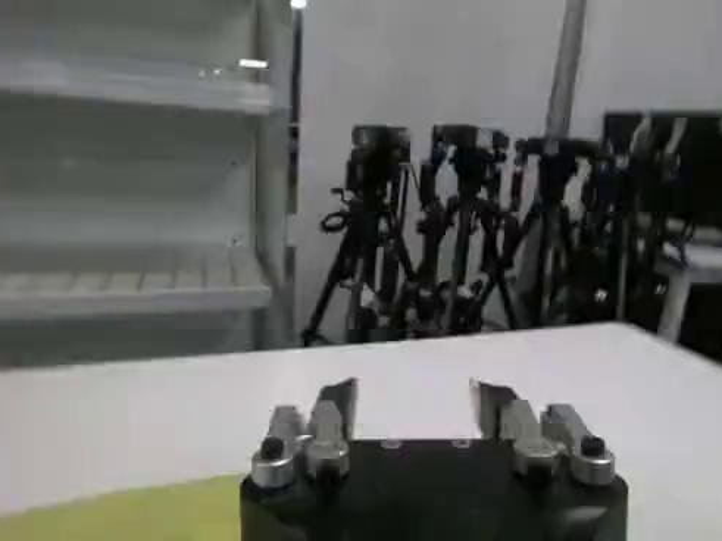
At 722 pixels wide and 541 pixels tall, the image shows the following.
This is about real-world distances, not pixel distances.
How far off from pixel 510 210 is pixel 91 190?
3.676ft

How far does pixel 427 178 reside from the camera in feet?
3.755

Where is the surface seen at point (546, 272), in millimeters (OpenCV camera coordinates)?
(502, 6, 1284)

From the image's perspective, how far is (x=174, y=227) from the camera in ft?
4.071

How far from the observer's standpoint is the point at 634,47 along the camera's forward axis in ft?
5.896

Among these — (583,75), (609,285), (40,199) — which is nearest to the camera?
(40,199)

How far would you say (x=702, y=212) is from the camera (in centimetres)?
148.4

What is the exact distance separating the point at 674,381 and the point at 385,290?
0.614 m

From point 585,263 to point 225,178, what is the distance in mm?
978

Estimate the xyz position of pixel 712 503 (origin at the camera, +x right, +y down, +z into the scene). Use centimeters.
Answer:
(25.4, 16.9, 33.2)

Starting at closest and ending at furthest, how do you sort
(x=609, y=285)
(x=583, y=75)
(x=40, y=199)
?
(x=40, y=199)
(x=609, y=285)
(x=583, y=75)

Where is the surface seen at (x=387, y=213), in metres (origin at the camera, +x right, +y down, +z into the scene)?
(0.062, -0.128, 1.102)

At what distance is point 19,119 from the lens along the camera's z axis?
3.586 ft

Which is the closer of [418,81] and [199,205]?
[199,205]

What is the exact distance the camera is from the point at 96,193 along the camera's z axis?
3.840 feet

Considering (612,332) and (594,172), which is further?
(594,172)

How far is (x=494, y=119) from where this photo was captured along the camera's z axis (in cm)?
169.3

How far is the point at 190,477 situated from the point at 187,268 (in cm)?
79.3

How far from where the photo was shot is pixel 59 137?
112.1cm

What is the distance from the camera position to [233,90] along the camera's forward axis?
86.1 centimetres

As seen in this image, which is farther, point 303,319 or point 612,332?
point 303,319

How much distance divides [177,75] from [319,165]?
0.457m

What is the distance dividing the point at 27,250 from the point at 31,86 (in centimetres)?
45.1
